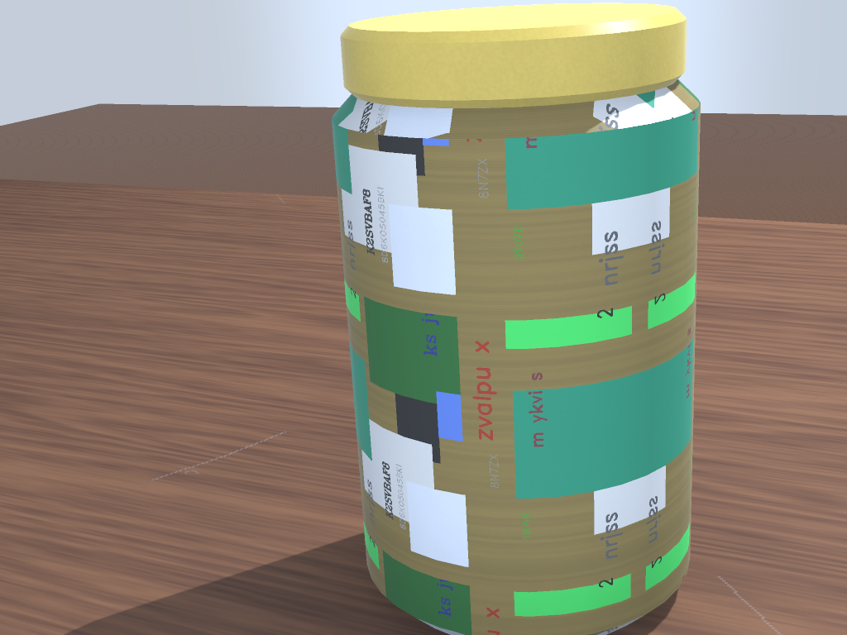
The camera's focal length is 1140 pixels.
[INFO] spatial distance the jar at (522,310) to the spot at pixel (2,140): 5473 mm
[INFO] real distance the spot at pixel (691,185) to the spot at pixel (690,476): 72 mm
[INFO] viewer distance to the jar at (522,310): 231 mm
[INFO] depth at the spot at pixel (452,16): 259 mm
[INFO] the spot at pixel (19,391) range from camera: 436 mm
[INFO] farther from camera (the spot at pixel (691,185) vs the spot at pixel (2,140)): The spot at pixel (2,140)
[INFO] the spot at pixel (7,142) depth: 5191 mm
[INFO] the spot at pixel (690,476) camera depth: 273 mm
